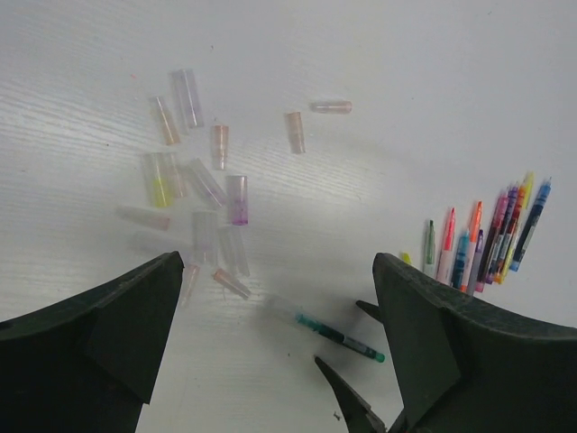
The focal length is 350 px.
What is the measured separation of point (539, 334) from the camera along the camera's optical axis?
0.206ft

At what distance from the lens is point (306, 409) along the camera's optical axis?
330 mm

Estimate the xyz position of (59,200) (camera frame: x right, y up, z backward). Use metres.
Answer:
(-0.153, 0.014, -0.231)

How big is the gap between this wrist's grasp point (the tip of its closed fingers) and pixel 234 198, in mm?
137

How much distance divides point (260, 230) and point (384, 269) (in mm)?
166

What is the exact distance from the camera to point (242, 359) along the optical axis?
0.975 ft

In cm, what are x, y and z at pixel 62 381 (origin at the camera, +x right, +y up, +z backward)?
(-4.8, -3.4, -7.4)

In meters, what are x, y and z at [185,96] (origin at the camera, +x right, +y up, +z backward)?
(-0.076, 0.090, -0.253)

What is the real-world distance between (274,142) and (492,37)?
26.7 cm

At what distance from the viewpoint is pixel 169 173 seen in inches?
10.06

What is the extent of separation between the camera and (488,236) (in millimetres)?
397

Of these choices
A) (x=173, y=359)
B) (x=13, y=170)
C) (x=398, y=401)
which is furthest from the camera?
(x=398, y=401)

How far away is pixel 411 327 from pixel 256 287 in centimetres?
20.0

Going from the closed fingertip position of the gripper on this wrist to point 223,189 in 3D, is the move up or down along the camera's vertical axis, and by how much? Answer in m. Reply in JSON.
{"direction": "up", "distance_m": 0.041}

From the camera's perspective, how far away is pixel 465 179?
372 mm

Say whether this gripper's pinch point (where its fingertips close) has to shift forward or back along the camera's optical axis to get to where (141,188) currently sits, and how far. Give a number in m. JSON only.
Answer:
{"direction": "forward", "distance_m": 0.100}

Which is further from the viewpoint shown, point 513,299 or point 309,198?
point 513,299

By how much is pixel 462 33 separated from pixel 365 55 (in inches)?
4.69

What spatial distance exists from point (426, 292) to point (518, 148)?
0.387 metres

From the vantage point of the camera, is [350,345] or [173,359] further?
[350,345]

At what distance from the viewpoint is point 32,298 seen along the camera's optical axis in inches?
9.12

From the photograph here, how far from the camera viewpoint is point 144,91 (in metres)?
0.242

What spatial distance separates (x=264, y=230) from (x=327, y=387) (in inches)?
6.62

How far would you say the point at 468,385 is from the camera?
0.073 m

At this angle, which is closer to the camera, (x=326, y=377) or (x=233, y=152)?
(x=233, y=152)

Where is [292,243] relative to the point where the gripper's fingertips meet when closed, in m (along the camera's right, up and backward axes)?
(0.007, -0.002, -0.152)

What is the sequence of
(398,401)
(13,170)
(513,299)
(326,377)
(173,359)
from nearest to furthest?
(13,170), (173,359), (326,377), (398,401), (513,299)
